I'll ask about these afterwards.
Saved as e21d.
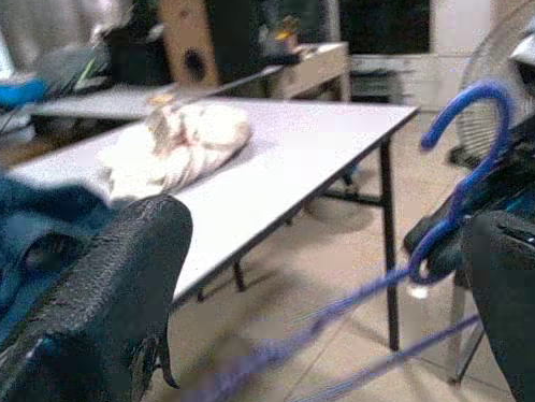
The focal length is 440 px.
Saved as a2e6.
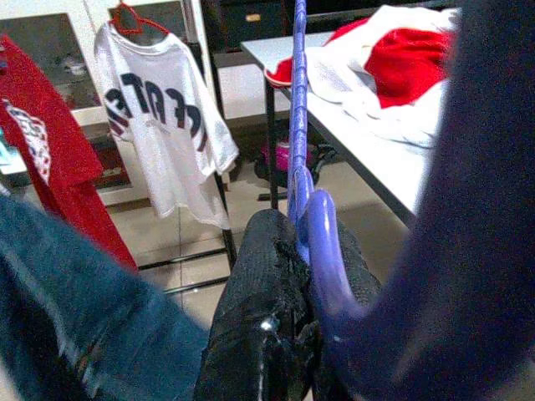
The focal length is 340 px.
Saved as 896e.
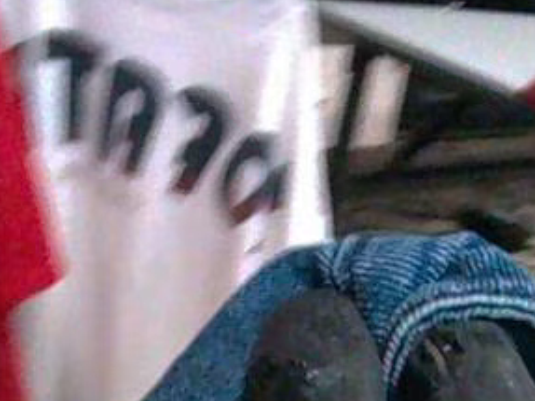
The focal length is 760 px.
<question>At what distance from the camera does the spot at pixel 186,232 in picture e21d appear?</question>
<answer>The depth is 97 mm.</answer>
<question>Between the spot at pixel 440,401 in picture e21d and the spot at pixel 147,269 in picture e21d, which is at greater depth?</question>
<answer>I think the spot at pixel 440,401 in picture e21d.</answer>
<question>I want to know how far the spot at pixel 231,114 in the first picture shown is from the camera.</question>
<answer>The camera is 847 mm from the spot at pixel 231,114 in the first picture shown.</answer>
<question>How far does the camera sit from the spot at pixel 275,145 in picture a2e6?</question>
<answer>The spot at pixel 275,145 in picture a2e6 sits about 984 mm away.</answer>
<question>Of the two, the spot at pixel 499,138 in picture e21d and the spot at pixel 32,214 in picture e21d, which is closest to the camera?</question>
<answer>The spot at pixel 499,138 in picture e21d.</answer>
